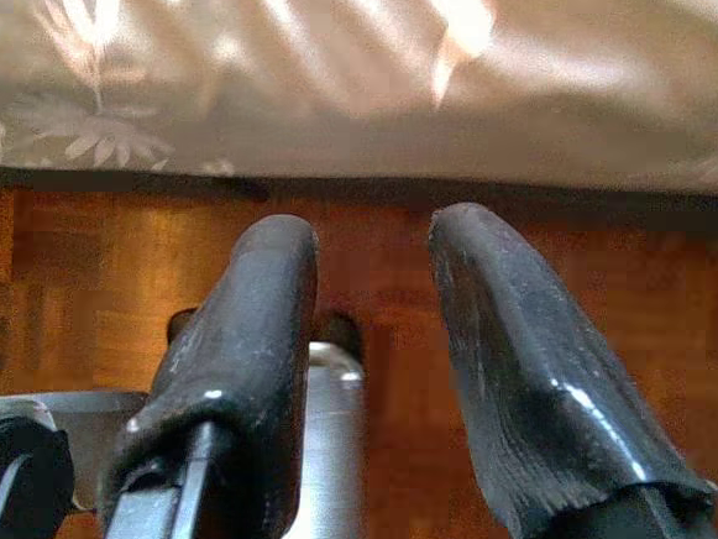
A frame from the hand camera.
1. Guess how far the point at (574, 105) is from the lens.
10.7 inches.
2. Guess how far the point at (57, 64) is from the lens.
11.3 inches.
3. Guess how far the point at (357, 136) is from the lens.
12.6 inches.
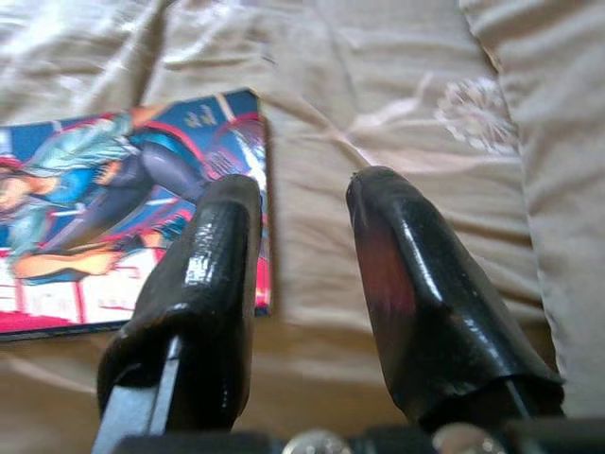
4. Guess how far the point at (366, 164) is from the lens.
9.3 inches.
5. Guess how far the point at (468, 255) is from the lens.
2.7 inches.
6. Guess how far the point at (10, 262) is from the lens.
8.4 inches.
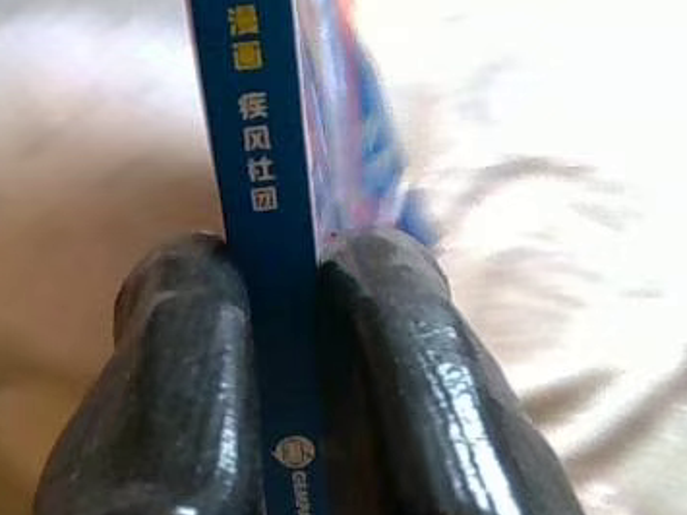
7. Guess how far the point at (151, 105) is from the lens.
7.2 inches.
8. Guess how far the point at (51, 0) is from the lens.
7.1 inches.
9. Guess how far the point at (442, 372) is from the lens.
2.5 inches.
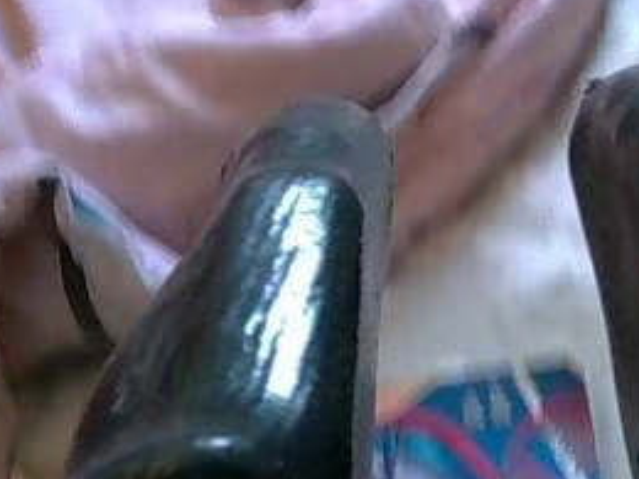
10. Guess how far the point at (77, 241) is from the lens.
16.0 inches.
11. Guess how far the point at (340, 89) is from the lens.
17.6 inches.
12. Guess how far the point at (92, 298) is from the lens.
16.8 inches.
